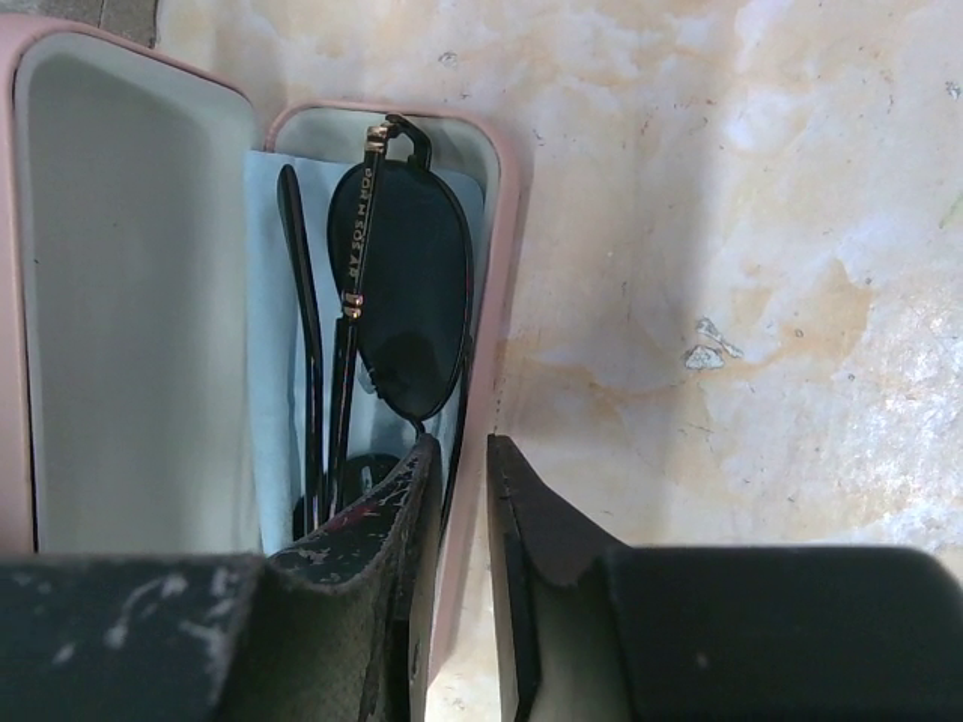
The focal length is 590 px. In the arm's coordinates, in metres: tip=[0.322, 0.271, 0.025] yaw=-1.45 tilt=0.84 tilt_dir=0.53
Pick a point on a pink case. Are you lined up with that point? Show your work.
Pink case: at (68, 71)
Spot straight below the gripper: (468, 444)
Error right in the picture ≈ -0.051 m
Error up in the picture ≈ 0.076 m
Picture right, in the arm's axes = (cos(yaw), sin(yaw)) = (cos(-1.45), sin(-1.45)) = (0.121, -0.993)
Picture up, in the arm's axes = (-sin(yaw), cos(yaw)) = (0.993, 0.121)
Move = error right × picture right + error up × picture up = -0.051 × (0.121, -0.993) + 0.076 × (0.993, 0.121) = (0.069, 0.060) m
Goal = tip + move = (0.322, 0.271) + (0.069, 0.060) = (0.391, 0.331) m
Distance to move = √(0.069² + 0.060²) = 0.091 m
Lined up (within 0.02 m)? 0.091 ≥ 0.02, so no
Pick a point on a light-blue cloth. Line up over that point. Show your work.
Light-blue cloth: at (276, 342)
Spot straight below the gripper: (468, 444)
Error right in the picture ≈ -0.046 m
Error up in the picture ≈ 0.025 m
Picture right, in the arm's axes = (cos(yaw), sin(yaw)) = (cos(-1.45), sin(-1.45)) = (0.121, -0.993)
Picture up, in the arm's axes = (-sin(yaw), cos(yaw)) = (0.993, 0.121)
Move = error right × picture right + error up × picture up = -0.046 × (0.121, -0.993) + 0.025 × (0.993, 0.121) = (0.019, 0.049) m
Goal = tip + move = (0.322, 0.271) + (0.019, 0.049) = (0.341, 0.320) m
Distance to move = √(0.019² + 0.049²) = 0.053 m
Already lined up (within 0.02 m)? 0.053 ≥ 0.02, so no
